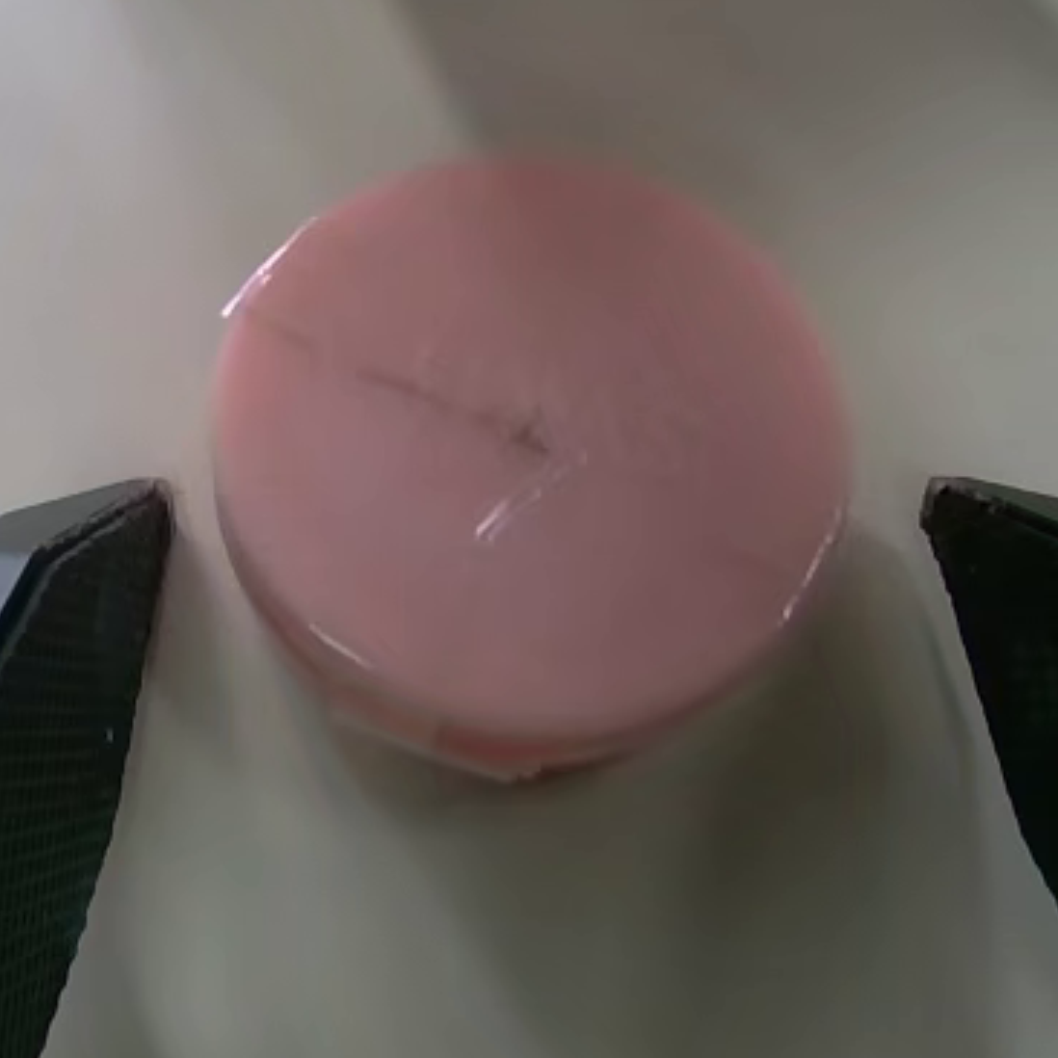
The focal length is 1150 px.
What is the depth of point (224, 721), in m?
0.096
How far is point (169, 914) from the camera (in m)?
0.090
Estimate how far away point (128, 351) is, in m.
0.112
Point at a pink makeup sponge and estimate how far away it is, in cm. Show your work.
Position in the image: (527, 466)
Opposite edges: (269, 625), (782, 284)
Apparent size = √((782 - 269)² + (625 - 284)²) = 616 px
Actual size ≈ 4.7 cm
Depth = focal length × actual size / apparent size = 1150 × 4.7 / 616 = 8.8 cm
